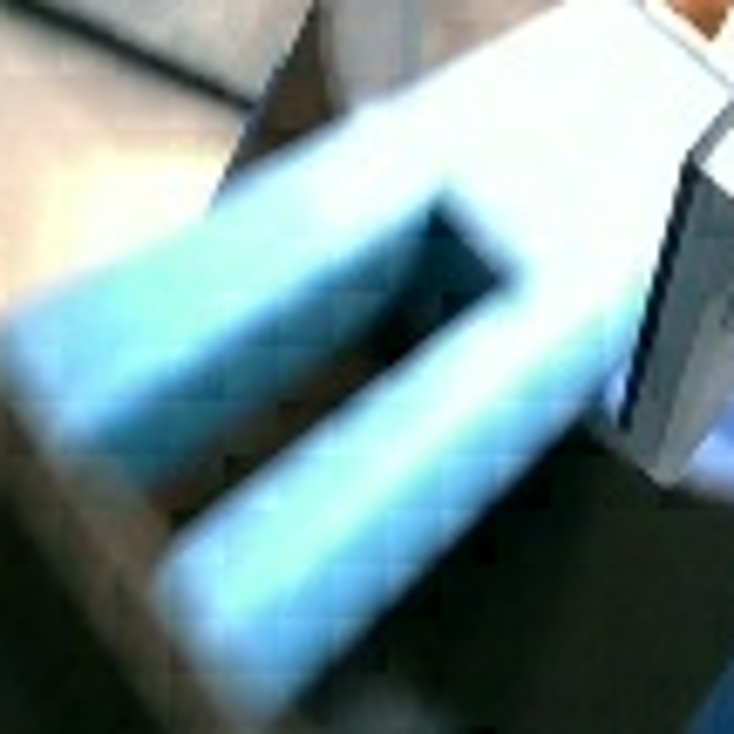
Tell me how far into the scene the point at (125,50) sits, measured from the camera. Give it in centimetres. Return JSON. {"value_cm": 42.6}
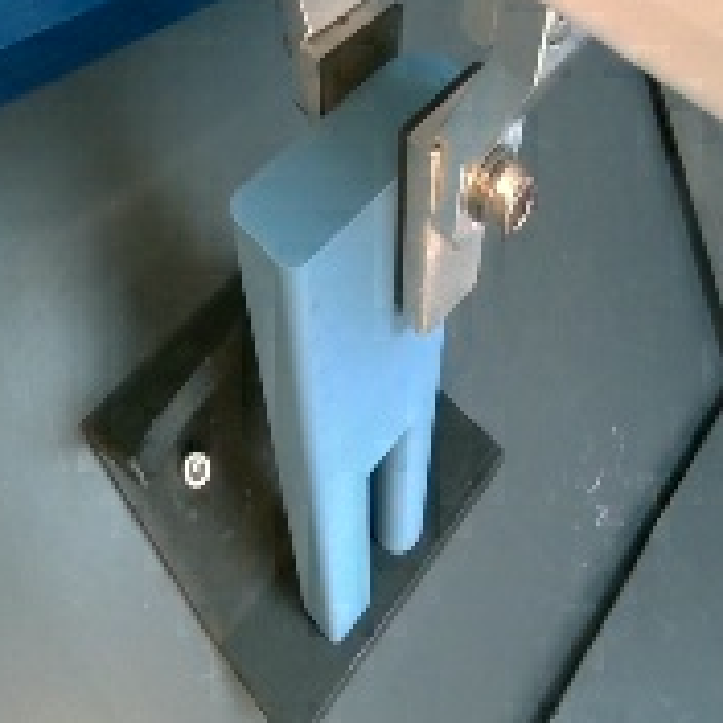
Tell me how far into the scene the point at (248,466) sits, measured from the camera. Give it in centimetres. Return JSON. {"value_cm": 23.5}
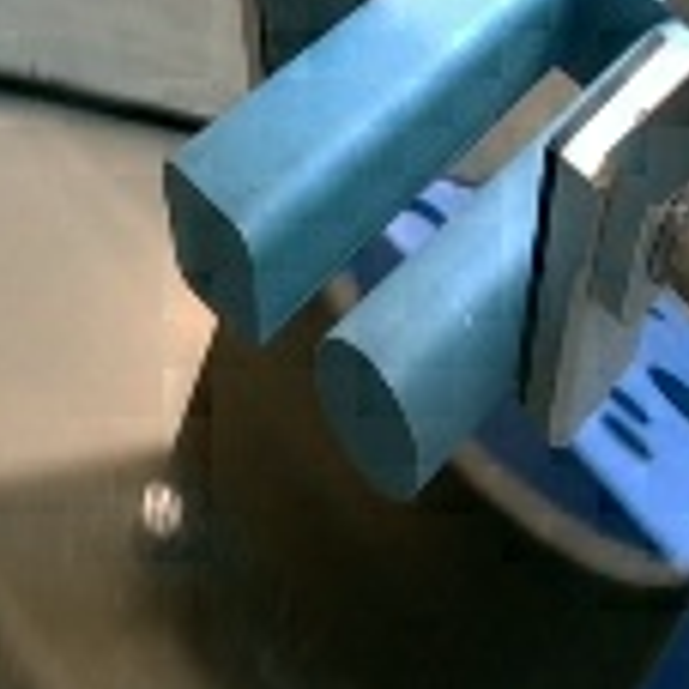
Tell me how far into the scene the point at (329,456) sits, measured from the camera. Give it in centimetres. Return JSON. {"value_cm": 21.9}
